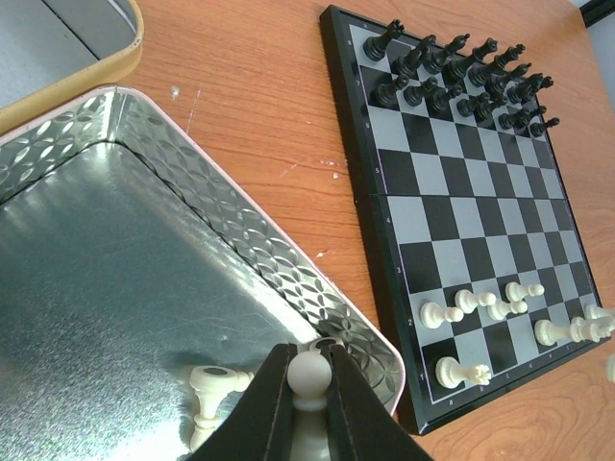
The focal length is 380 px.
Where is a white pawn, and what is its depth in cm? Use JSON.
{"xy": [434, 314], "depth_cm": 22.5}
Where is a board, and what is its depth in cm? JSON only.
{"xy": [462, 202], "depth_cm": 28.3}
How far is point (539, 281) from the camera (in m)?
0.313
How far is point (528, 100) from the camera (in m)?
0.385
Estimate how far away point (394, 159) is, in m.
0.254
